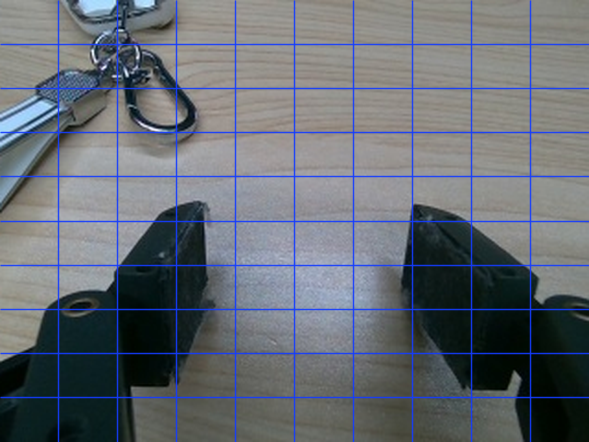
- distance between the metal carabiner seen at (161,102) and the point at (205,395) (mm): 98
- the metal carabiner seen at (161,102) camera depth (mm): 138
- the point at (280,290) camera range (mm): 108
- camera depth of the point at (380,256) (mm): 115
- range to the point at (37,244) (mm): 109
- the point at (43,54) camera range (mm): 147
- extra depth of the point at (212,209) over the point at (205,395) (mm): 25
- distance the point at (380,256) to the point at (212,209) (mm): 51
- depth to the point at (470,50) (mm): 161
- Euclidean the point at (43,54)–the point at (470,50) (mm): 166
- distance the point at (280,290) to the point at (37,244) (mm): 70
